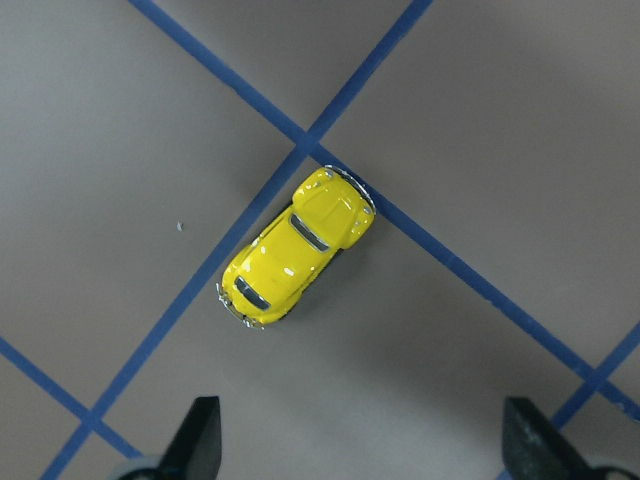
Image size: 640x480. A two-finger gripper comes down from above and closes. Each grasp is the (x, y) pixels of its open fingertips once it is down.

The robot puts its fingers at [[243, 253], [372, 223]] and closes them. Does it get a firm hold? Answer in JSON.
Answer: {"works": false, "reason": "slips"}

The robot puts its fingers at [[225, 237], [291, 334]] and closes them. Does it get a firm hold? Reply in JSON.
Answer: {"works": true}

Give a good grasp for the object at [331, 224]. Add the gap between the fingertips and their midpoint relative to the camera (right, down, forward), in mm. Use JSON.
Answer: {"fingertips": [[257, 215], [331, 284]], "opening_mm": 64, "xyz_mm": [-18, 5, 294]}

